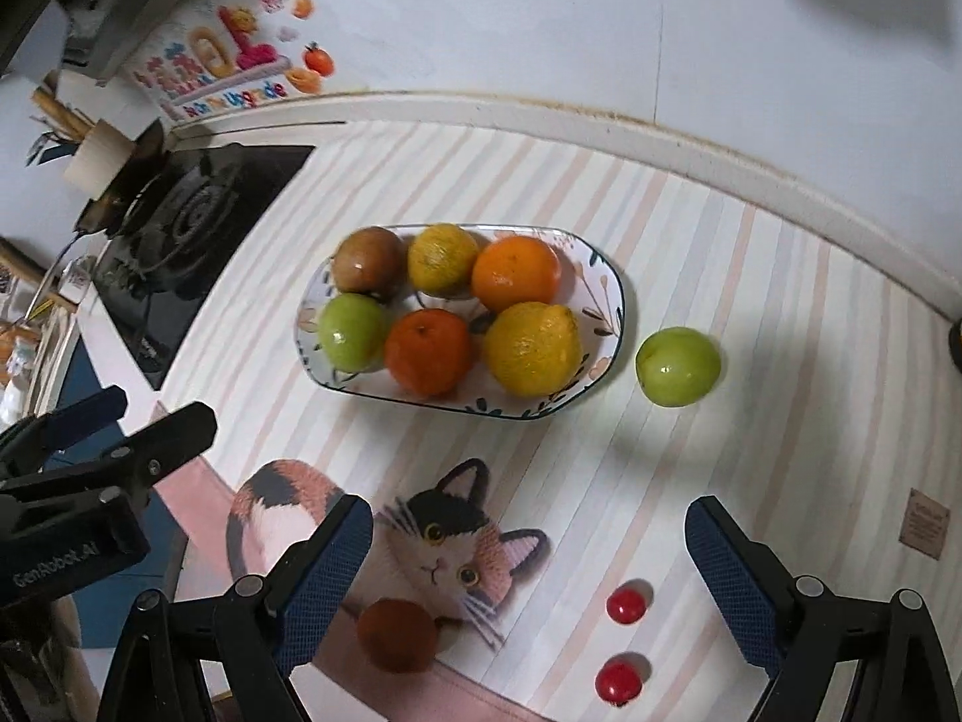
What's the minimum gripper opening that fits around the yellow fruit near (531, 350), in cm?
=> 6.1cm
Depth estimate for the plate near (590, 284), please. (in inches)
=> 12.0in
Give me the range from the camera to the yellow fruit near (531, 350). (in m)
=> 0.243m
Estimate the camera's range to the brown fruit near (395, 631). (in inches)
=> 8.5in
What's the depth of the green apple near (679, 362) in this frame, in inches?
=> 9.7in
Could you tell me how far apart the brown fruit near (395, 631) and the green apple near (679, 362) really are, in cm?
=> 24.9cm
